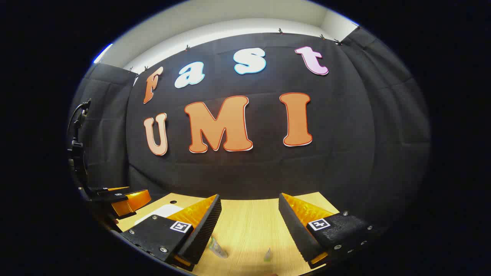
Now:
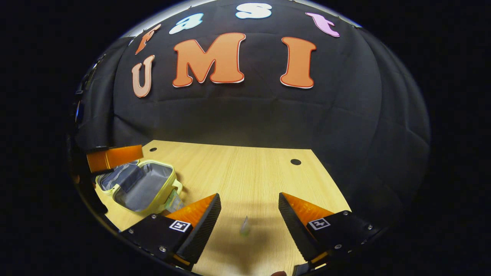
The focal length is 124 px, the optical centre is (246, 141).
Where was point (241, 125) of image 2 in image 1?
[254, 184]
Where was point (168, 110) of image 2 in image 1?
[186, 171]
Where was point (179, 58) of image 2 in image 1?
[192, 123]
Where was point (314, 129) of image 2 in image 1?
[319, 175]
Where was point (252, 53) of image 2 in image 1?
[256, 118]
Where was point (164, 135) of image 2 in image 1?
[183, 191]
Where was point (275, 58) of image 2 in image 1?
[276, 121]
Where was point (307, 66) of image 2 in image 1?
[305, 121]
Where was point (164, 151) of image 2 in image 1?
[185, 206]
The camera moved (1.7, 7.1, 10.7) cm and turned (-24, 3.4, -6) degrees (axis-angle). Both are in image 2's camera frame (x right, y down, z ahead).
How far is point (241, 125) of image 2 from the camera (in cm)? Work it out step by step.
Match in image 1: (254, 184)
Lens distortion: too large to triangulate
Depth by eye: about 61.9 cm
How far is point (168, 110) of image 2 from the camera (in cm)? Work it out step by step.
Match in image 1: (186, 171)
Lens distortion: too large to triangulate
Depth by eye: about 58.3 cm
